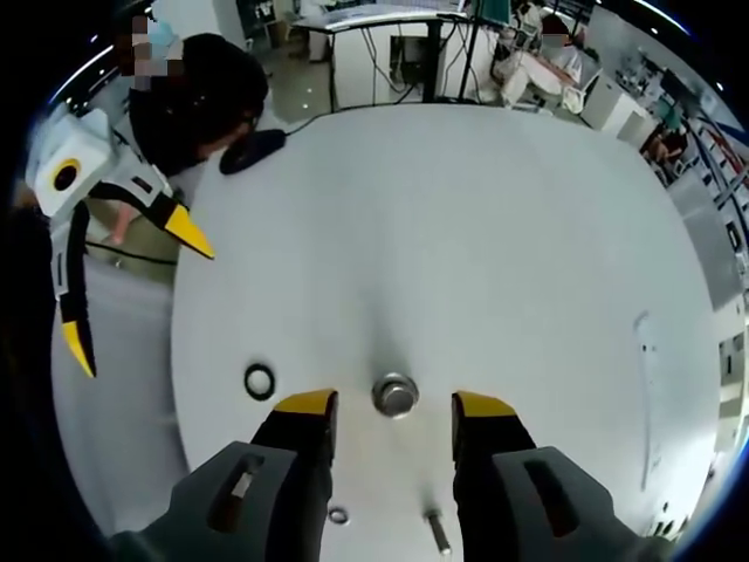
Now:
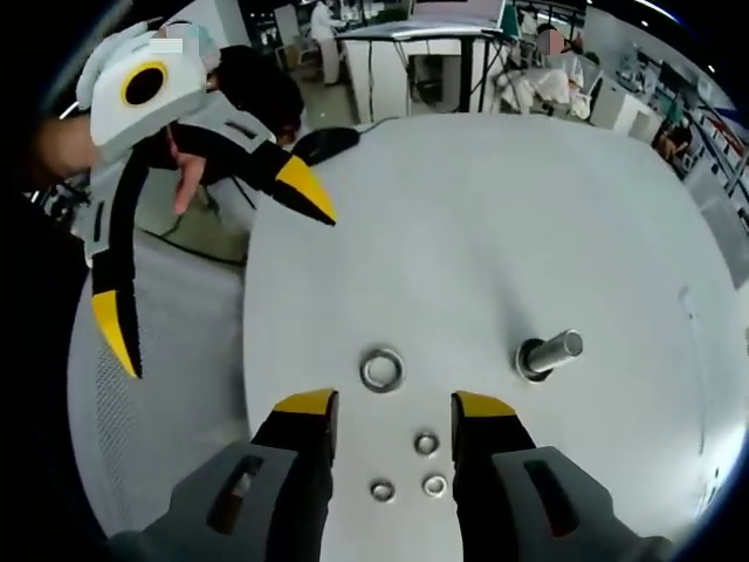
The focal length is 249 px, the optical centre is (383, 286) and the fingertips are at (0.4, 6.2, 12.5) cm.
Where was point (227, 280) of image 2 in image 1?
[158, 291]
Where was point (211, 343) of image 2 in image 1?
[146, 343]
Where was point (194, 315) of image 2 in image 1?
[133, 321]
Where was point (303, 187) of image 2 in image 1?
[185, 234]
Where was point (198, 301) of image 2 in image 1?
[135, 310]
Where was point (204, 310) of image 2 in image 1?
[138, 317]
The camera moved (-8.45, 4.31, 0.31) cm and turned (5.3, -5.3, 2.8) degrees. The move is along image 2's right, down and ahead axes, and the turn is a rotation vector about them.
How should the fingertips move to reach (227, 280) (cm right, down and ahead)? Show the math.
Match in image 1: (158, 291)
Lens distortion: too large to triangulate
Depth ≈ 22.7 cm
Right of the camera ≈ -16.6 cm
Down from the camera ≈ -0.6 cm
Offset = (right, down, depth) − fingertips = (-16.6, -0.6, 22.7) − (0.4, 6.2, 12.5) = (-17.0, -6.8, 10.2) cm
Would the fingertips close on that exact spot? no
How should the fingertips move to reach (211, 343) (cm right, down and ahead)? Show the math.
Match in image 1: (146, 343)
Lens distortion: too large to triangulate
Depth ≈ 19.8 cm
Right of the camera ≈ -17.1 cm
Down from the camera ≈ 5.7 cm
Offset = (right, down, depth) − fingertips = (-17.1, 5.7, 19.8) − (0.4, 6.2, 12.5) = (-17.5, -0.5, 7.3) cm
Would the fingertips close on that exact spot? no
